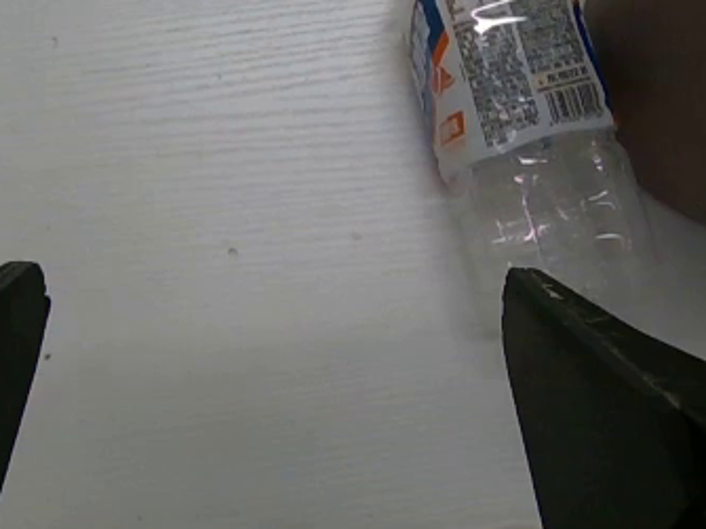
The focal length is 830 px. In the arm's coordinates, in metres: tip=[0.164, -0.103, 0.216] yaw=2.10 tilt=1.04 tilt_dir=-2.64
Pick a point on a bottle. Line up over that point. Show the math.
Bottle: at (532, 163)
Where the gripper would land: (264, 307)
Gap right in the picture ≈ 0.099 m
Gap up in the picture ≈ 0.053 m
Picture right, in the arm's axes = (cos(yaw), sin(yaw)) = (cos(2.10), sin(2.10)) = (-0.505, 0.863)
Picture up, in the arm's axes = (-sin(yaw), cos(yaw)) = (-0.863, -0.505)
Move = gap right × picture right + gap up × picture up = 0.099 × (-0.505, 0.863) + 0.053 × (-0.863, -0.505) = (-0.096, 0.059) m
Goal = tip + move = (0.164, -0.103) + (-0.096, 0.059) = (0.068, -0.044) m
Length of the move = √((-0.096)² + 0.059²) = 0.113 m
Lined up already (within 0.02 m)? 0.113 ≥ 0.02, so no
